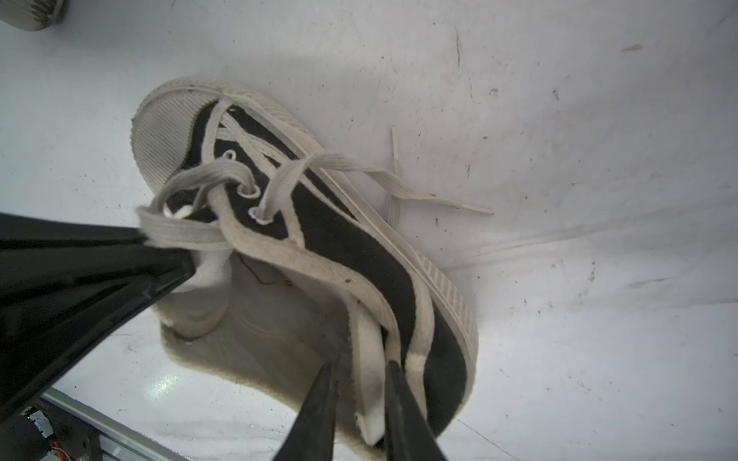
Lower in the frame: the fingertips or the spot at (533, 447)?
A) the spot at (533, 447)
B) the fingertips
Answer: A
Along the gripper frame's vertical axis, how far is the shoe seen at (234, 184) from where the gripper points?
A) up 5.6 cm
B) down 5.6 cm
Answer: A
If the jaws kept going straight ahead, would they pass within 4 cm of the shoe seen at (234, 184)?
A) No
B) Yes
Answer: A
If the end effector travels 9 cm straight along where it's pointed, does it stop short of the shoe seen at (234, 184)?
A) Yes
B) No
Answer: B
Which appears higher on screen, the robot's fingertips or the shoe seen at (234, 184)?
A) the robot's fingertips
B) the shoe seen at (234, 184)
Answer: B
